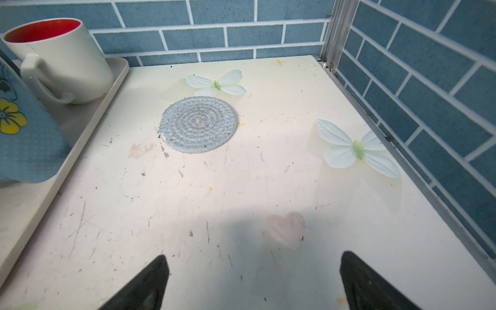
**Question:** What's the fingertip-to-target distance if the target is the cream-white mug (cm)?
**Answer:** 32.1 cm

